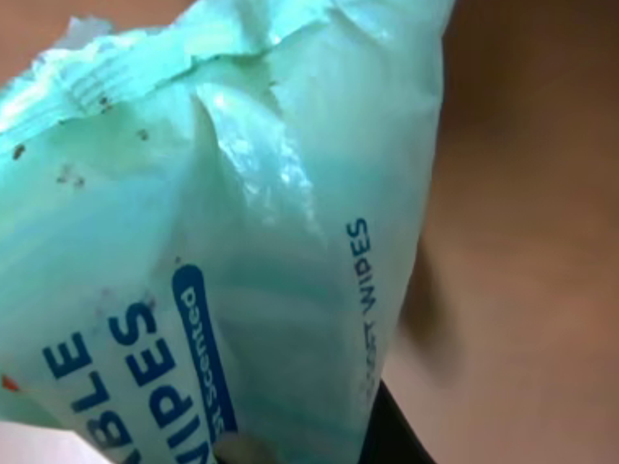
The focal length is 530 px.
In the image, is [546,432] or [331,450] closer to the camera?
[331,450]

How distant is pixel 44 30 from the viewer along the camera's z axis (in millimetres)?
126

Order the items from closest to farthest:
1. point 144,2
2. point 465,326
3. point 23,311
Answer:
point 23,311 < point 144,2 < point 465,326

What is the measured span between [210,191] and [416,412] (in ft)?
0.40

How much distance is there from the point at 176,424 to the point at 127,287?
1.6 centimetres

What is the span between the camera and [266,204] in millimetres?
62

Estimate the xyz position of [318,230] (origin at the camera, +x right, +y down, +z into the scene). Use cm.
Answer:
(0.1, 0.0, 6.3)

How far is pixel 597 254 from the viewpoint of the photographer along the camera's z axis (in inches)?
5.76

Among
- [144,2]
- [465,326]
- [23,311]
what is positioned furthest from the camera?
[465,326]

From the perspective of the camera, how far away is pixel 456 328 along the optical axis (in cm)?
15.1

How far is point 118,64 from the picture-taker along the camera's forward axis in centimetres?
8.7

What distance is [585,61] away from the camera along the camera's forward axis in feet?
0.44

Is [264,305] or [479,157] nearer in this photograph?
[264,305]

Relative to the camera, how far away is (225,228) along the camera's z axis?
6.0 cm

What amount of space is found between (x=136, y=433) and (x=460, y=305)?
4.37 inches

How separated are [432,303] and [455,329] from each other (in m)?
0.01

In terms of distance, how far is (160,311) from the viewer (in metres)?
0.05

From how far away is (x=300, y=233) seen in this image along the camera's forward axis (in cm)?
6.3

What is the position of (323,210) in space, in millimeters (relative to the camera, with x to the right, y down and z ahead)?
(2, -3, 63)

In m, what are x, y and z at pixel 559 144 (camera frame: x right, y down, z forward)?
(0.063, -0.023, 0.138)

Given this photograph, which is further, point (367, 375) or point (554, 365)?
point (554, 365)

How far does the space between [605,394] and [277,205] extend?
0.454ft
